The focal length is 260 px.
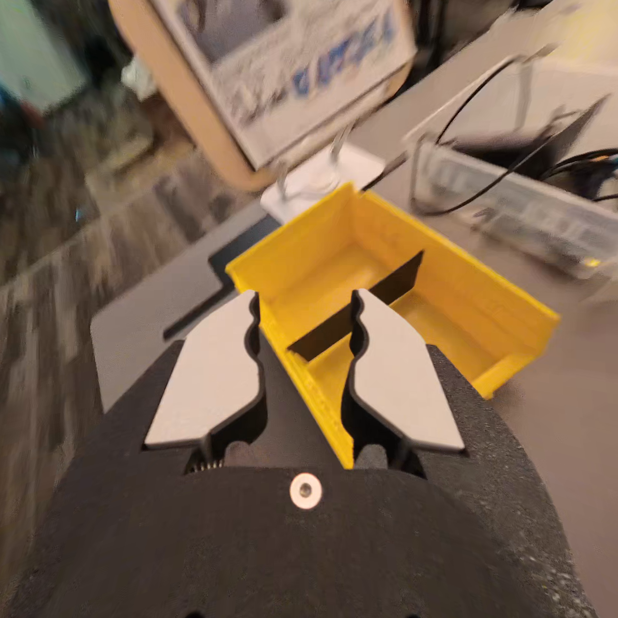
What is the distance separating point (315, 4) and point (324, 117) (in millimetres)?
111

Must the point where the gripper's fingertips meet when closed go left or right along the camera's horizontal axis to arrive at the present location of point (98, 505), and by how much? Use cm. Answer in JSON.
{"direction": "left", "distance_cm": 4.0}

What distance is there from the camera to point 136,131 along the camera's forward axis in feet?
10.23

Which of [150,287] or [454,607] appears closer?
[454,607]

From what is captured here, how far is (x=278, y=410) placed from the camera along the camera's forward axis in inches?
13.42

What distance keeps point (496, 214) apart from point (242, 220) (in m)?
0.45

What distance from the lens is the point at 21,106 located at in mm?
3837

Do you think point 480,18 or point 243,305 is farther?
point 480,18

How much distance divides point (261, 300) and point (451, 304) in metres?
0.27

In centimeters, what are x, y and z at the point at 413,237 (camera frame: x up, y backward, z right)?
(8.5, -30.8, 12.4)

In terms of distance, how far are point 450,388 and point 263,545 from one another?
0.06 meters

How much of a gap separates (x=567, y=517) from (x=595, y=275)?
0.871 ft

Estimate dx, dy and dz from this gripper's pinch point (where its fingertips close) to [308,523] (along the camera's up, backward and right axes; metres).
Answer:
(-0.046, 0.099, 0.001)

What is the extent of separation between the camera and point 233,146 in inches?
13.41

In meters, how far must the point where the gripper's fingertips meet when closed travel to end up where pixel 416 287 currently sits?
0.26

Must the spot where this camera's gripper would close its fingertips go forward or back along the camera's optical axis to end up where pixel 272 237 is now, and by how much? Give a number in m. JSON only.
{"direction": "forward", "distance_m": 0.209}

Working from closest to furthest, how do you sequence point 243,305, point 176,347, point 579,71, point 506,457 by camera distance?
1. point 506,457
2. point 176,347
3. point 243,305
4. point 579,71

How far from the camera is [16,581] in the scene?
1056mm

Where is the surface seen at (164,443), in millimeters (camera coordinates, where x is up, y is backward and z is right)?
(-31, -60, -34)

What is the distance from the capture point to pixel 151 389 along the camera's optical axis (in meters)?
0.07

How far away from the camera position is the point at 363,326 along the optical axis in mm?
100

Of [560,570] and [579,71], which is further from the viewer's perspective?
[579,71]

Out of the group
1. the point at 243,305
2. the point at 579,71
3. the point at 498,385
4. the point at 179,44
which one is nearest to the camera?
the point at 243,305

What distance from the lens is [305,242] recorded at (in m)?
0.39

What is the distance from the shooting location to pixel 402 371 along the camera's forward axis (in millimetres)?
81

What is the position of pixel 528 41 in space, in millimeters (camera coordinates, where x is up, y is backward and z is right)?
(579, -561, 476)

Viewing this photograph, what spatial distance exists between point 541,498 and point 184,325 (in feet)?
1.59
